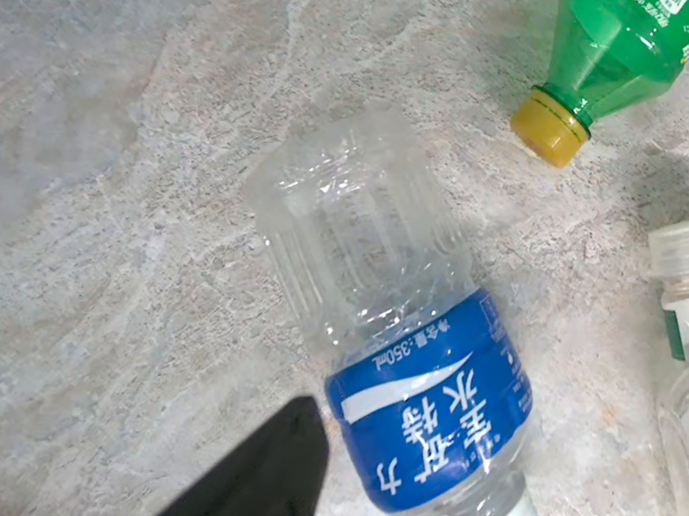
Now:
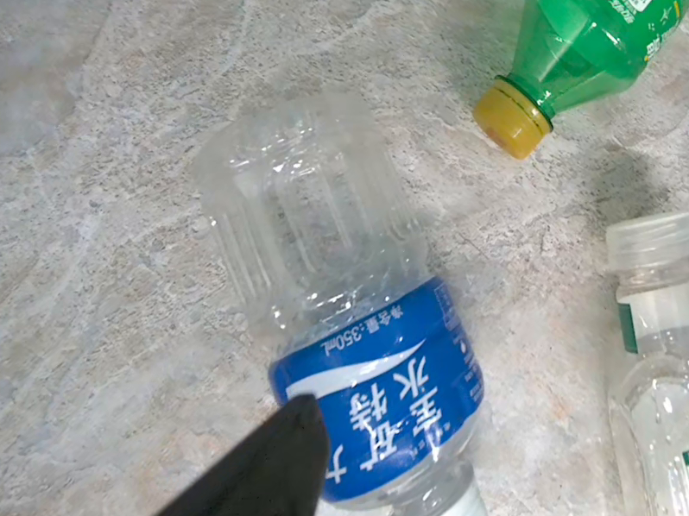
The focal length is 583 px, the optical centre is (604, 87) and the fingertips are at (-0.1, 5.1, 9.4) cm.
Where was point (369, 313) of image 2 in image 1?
[417, 327]
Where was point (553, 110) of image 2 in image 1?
[590, 117]
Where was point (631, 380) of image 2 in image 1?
[679, 387]
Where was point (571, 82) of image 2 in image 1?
[607, 88]
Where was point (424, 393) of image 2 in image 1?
[473, 405]
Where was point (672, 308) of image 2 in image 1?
out of view
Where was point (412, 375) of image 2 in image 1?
[461, 388]
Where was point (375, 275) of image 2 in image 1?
[421, 289]
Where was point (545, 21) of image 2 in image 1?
[579, 28]
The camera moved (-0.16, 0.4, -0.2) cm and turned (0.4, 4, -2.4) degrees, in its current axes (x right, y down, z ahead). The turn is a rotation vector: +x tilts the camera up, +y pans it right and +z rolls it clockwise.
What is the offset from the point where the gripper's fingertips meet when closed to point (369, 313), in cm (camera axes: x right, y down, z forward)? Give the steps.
Match in image 1: (417, 327)
Lens distortion: small, but non-square pixels can throw off triangulation
Depth ≈ 23.1 cm
Right of the camera ≈ -9.3 cm
Down from the camera ≈ 8.3 cm
From the fingertips = (right, down, depth) - fingertips = (-9.3, 8.3, 23.1) - (-0.1, 5.1, 9.4) = (-9.2, 3.2, 13.7) cm
If I closed now, would that point be between the fingertips? no
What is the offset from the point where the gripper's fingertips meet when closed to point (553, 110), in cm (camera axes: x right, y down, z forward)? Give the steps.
Match in image 1: (590, 117)
Lens distortion: small
Corrected for the turn = (590, 117) rotated by (-0.4, -4, 2.4) degrees = (548, 120)
Shift in y = 120 - 110 = 10 px
Pixels from centre = 120 - 87 = 33 px
Depth = (focal length · move down - pixels from centre · move ahead) / shift = (583 · 0.4 - 33 · (-0.2)) / 10 = (233.2 - (-6.6)) / 10 = 239.8 / 10 = 24.0 cm
Right of the camera = (x - centre x) · depth / focal length = (553 - 604) · 24.0 / 583 = -2.1 cm
Down from the camera = (y - centre y) · depth / focal length = (110 - 87) · 24.0 / 583 = 0.9 cm
From the fingertips = (right, down, depth) - fingertips = (-2.1, 0.9, 24.0) - (-0.1, 5.1, 9.4) = (-2.0, -4.2, 14.6) cm
If I closed now, would that point be between the fingertips? no
